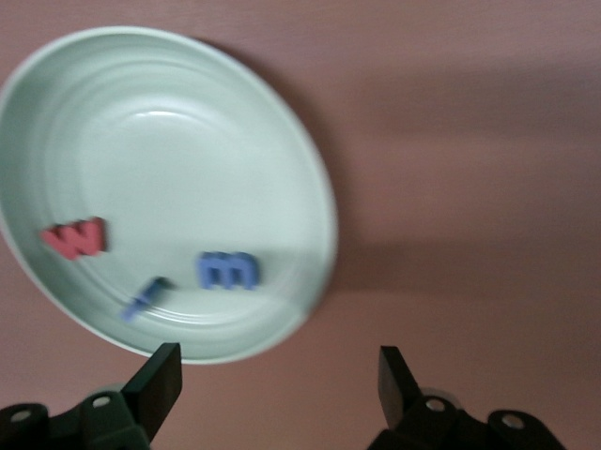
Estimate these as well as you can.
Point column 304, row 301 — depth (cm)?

21.1 cm

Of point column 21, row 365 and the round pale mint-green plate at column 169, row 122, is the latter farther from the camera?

no

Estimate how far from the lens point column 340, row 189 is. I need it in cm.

21.0 cm

